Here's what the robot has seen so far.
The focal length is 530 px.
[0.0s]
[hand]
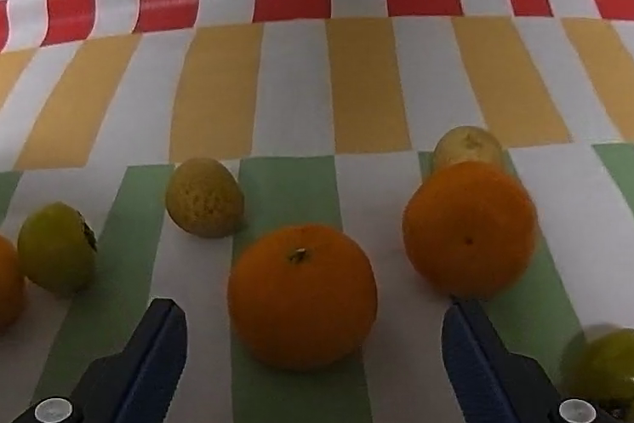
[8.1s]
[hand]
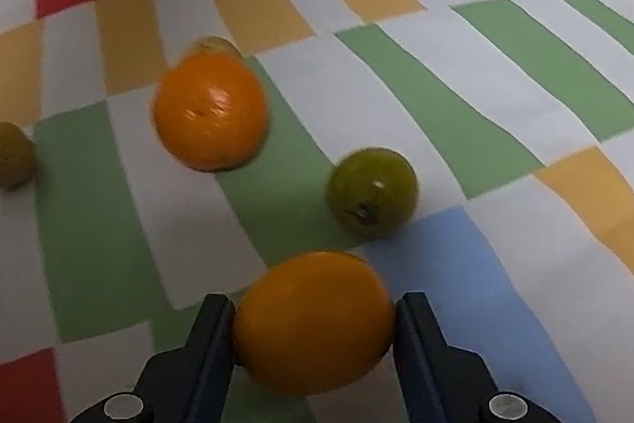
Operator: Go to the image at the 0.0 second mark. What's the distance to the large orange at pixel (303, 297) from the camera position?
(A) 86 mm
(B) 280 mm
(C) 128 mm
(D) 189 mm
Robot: C
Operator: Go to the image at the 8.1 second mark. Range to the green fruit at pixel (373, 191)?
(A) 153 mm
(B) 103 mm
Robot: A
